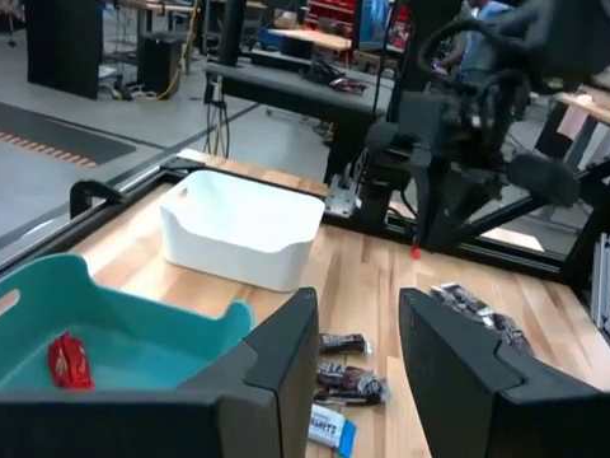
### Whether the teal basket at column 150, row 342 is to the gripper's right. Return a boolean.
False

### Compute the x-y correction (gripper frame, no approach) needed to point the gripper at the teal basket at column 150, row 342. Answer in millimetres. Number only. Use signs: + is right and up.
[-176, -178]

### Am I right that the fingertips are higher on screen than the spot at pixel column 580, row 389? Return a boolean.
True

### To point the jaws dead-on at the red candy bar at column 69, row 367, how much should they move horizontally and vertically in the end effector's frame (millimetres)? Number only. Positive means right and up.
[-222, -165]

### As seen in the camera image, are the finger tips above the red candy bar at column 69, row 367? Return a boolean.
True

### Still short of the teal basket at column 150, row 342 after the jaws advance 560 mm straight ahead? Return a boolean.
False

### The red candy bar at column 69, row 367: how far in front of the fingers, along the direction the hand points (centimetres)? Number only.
18.4

